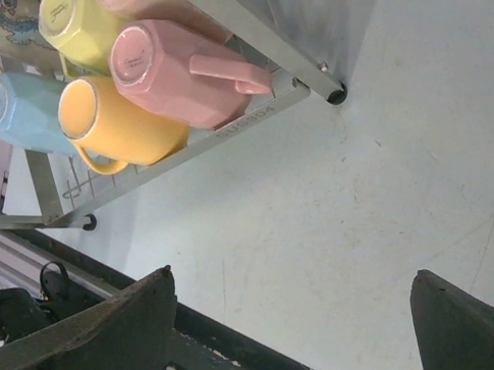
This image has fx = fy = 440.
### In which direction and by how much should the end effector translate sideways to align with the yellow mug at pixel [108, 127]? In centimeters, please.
16.4 centimeters to the left

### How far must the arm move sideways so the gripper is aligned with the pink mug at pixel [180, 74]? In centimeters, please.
9.1 centimeters to the left

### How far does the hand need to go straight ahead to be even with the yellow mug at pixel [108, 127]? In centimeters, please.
23.1 centimeters

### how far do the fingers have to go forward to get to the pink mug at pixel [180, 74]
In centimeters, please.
23.4 centimeters

